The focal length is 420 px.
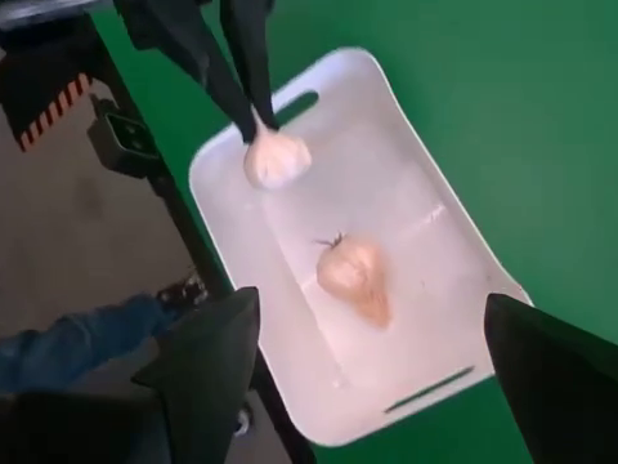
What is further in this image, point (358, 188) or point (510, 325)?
point (358, 188)

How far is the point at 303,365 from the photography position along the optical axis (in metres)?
0.259

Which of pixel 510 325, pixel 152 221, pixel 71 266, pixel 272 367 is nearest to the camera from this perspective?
pixel 510 325

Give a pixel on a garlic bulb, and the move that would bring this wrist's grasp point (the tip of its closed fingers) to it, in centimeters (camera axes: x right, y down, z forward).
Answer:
(274,157), offset (-3.4, -5.5, 9.4)

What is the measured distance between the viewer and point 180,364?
6.6 centimetres

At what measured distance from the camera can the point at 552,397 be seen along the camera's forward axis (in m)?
0.075

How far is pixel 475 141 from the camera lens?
284 millimetres

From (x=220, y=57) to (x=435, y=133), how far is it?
16.7cm

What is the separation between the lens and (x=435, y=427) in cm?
27.4

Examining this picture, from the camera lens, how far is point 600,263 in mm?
245

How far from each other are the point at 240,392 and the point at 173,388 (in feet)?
0.102

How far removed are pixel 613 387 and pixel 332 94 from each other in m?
0.244

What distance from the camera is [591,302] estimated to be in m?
0.245

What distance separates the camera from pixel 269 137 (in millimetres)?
204

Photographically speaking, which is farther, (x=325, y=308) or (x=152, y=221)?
(x=152, y=221)

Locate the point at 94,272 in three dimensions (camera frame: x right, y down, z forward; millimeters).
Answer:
(-792, 151, 1594)

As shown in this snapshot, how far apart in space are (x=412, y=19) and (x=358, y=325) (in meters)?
0.234

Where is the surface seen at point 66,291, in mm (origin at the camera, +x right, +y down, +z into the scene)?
(-922, 228, 1642)
